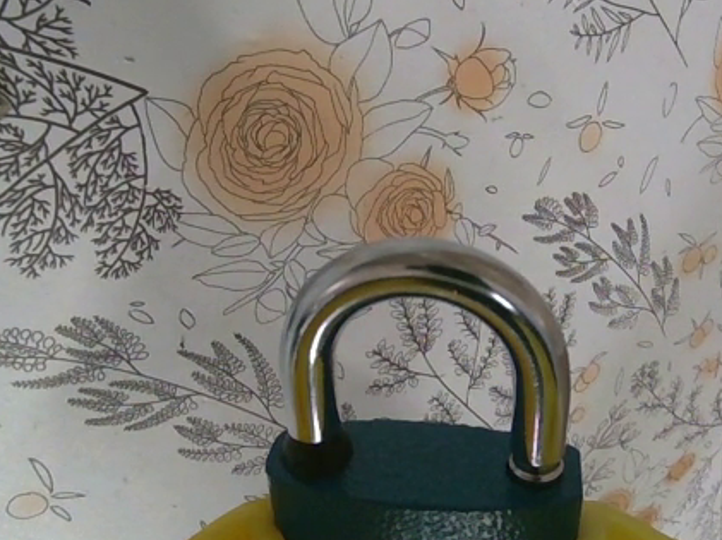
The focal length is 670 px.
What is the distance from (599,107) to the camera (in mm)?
193

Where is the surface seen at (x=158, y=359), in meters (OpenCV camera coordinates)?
(-0.047, 0.021, 0.162)

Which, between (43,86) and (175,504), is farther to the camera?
(175,504)

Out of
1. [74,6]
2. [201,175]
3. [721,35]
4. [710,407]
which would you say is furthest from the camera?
[710,407]

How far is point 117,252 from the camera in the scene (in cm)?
14.6

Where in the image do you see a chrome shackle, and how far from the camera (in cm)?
(429, 276), 7.0 cm

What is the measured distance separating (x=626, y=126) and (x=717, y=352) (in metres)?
0.15

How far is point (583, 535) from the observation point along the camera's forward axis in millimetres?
79

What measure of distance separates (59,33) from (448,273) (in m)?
0.09

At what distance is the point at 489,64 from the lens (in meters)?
0.17

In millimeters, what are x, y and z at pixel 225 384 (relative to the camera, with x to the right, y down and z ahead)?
(-34, 30, 174)

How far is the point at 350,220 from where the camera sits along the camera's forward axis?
6.70 inches

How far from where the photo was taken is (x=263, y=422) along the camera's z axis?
0.18 m

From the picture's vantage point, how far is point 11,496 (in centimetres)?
15.9

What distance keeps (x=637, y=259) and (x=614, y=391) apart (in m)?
0.06

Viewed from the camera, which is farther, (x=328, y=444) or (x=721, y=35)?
(x=721, y=35)

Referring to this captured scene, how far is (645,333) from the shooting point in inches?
10.18

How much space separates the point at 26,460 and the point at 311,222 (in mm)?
85
